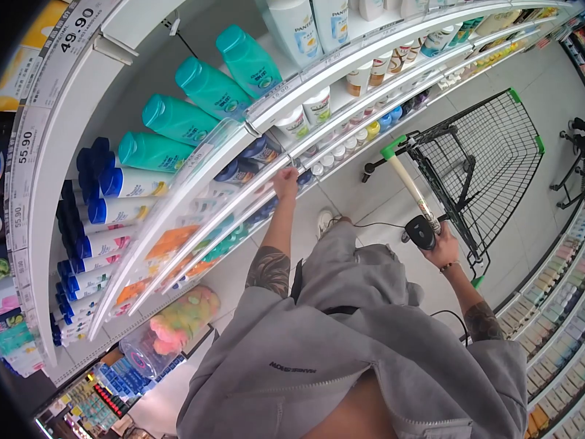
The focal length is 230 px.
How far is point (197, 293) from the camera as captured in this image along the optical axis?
5.178 feet

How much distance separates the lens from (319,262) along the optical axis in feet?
2.020

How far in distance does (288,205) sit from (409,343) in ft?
1.330

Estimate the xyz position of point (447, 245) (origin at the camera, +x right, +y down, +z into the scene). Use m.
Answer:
(0.394, 0.067, 0.479)

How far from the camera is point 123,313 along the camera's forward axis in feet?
2.727

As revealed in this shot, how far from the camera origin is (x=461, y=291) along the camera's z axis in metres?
0.408

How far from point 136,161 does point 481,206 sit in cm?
119.6

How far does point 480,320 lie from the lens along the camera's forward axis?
31.7 cm

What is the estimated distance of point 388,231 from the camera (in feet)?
4.372

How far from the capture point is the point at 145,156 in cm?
24.8

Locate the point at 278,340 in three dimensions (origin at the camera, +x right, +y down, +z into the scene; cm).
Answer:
(-2.2, 16.3, 27.5)

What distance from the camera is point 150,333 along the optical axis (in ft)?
3.816

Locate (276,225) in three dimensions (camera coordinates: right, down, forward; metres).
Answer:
(-0.036, 0.013, 0.508)

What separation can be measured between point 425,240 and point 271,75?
501mm

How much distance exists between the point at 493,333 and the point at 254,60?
612mm

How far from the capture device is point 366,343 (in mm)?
280

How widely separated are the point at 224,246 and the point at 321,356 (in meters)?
1.152
